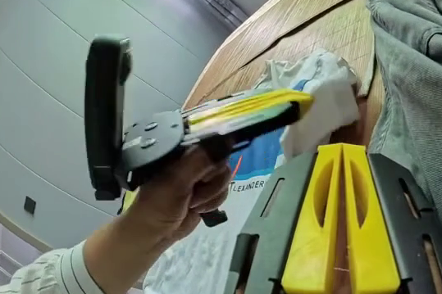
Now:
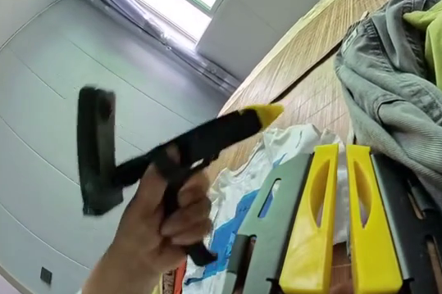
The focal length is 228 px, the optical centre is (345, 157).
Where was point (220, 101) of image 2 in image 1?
[223, 33]
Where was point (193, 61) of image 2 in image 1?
out of view
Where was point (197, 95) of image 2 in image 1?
[200, 24]
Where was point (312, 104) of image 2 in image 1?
[329, 42]
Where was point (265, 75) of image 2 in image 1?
[276, 11]
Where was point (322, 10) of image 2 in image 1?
out of view
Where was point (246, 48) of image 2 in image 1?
out of view
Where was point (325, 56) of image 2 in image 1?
out of view
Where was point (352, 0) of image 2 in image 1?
out of view
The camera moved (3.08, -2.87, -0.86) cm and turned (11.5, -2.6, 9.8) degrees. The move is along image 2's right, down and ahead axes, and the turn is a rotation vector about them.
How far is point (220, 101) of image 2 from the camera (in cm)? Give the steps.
Match in image 1: (223, 33)
Lens distortion: too large to triangulate
Estimated depth ≈ 253.1 cm
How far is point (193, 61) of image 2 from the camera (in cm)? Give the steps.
Match in image 1: out of view, so can't triangulate
Estimated depth ≈ 217.9 cm
